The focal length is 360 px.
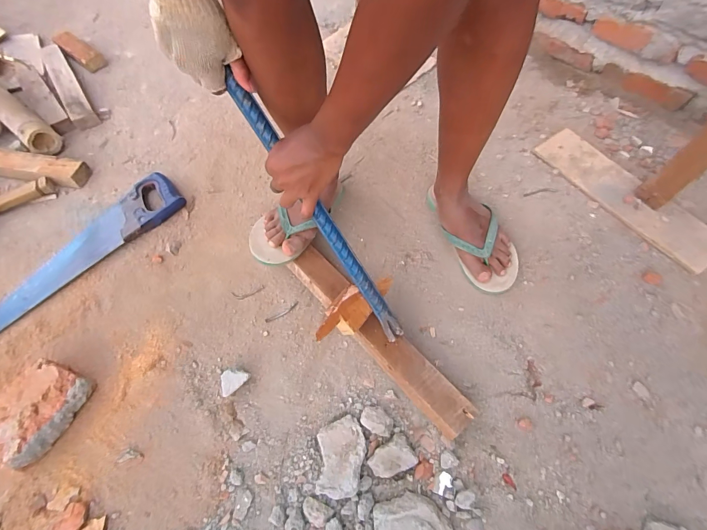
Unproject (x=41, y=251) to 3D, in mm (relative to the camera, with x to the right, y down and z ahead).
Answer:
(-681, -29, 778)

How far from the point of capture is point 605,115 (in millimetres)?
884

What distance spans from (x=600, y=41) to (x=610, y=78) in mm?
93

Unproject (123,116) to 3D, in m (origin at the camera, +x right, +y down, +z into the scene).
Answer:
(-0.633, -0.409, 0.981)

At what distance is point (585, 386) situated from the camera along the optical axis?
57.9 cm

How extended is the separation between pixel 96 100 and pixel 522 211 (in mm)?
1161

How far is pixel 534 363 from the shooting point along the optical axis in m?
0.608

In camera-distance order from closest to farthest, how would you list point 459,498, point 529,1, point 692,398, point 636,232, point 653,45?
1. point 529,1
2. point 459,498
3. point 692,398
4. point 636,232
5. point 653,45

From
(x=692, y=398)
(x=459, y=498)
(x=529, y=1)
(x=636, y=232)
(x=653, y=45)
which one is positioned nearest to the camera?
(x=529, y=1)

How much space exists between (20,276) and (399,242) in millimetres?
798

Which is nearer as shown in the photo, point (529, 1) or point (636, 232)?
point (529, 1)

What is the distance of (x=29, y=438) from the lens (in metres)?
0.551

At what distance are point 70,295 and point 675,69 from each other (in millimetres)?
1403

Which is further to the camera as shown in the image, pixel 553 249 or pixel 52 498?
pixel 553 249

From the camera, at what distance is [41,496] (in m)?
0.543

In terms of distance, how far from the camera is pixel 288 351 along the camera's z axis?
0.647m

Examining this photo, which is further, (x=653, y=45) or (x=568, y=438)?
(x=653, y=45)

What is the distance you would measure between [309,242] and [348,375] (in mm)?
262

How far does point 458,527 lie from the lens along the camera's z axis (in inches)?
19.59

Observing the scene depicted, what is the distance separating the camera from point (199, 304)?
709 mm

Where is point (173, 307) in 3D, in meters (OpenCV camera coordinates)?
(-0.357, 0.085, 0.709)

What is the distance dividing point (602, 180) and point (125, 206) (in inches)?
42.33

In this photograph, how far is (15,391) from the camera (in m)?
0.593
